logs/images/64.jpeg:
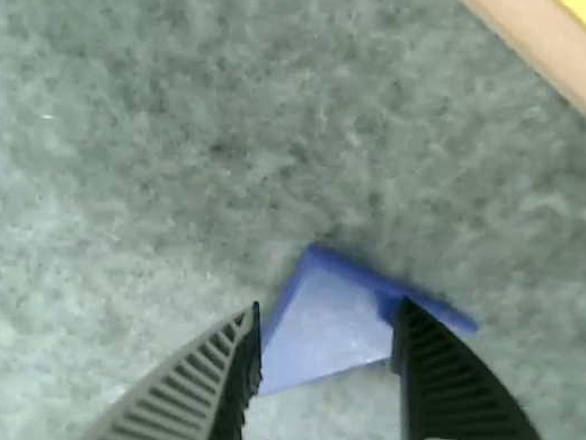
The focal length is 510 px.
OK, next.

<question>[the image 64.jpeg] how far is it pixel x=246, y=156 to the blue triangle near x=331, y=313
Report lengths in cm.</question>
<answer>4.3cm</answer>
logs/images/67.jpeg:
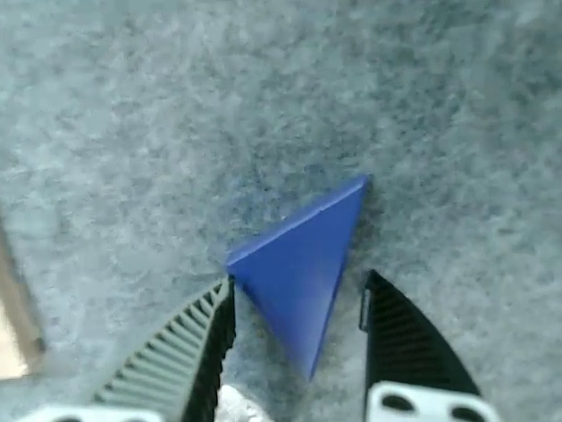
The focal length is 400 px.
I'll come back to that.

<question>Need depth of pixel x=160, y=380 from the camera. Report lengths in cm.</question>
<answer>8.1cm</answer>
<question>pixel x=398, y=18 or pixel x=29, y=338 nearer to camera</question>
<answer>pixel x=398, y=18</answer>
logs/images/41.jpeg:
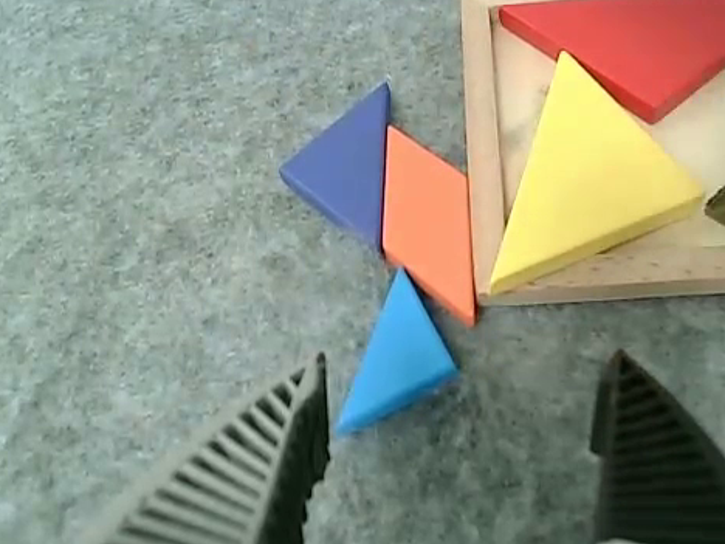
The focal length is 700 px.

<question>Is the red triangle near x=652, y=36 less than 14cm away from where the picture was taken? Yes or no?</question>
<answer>no</answer>
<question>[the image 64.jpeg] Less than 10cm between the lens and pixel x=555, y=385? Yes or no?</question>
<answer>no</answer>
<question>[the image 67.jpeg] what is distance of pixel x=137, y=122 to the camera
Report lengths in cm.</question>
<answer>13.8cm</answer>
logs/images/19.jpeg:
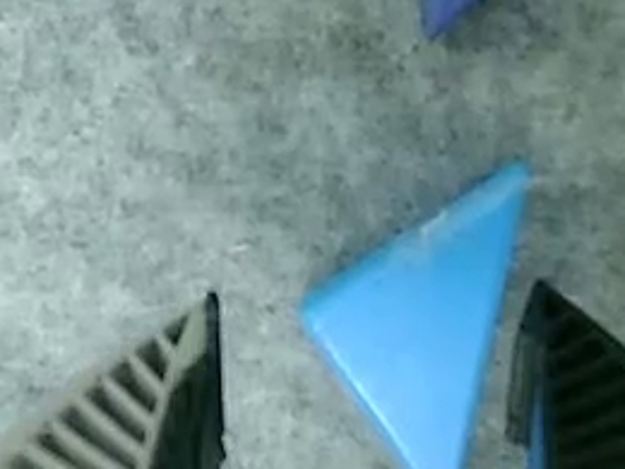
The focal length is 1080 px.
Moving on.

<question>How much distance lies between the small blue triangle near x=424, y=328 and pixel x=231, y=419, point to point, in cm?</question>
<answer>3.2cm</answer>
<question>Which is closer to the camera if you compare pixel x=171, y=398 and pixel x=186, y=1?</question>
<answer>pixel x=171, y=398</answer>
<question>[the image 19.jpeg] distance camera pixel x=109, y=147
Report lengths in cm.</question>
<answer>14.1cm</answer>
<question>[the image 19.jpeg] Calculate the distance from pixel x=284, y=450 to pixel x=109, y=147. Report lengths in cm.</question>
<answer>4.8cm</answer>
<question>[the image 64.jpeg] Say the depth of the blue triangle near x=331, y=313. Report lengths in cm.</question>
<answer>12.3cm</answer>
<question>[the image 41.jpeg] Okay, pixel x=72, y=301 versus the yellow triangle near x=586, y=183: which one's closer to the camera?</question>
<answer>the yellow triangle near x=586, y=183</answer>
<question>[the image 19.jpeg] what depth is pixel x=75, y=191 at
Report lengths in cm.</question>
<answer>14.3cm</answer>
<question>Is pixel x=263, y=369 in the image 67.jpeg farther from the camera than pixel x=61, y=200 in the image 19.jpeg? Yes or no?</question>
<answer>yes</answer>
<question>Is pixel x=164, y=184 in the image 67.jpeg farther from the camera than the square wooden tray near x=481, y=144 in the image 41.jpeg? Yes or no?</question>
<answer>no</answer>
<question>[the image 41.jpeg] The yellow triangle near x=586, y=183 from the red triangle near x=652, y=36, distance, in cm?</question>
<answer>6.3cm</answer>
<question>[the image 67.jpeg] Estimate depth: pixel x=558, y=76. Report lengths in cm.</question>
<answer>12.7cm</answer>
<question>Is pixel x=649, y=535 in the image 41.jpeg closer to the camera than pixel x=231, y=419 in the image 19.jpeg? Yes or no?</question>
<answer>yes</answer>
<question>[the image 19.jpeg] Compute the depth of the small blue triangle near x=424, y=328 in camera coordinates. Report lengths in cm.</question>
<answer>13.8cm</answer>
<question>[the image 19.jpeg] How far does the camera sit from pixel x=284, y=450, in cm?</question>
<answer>15.2cm</answer>
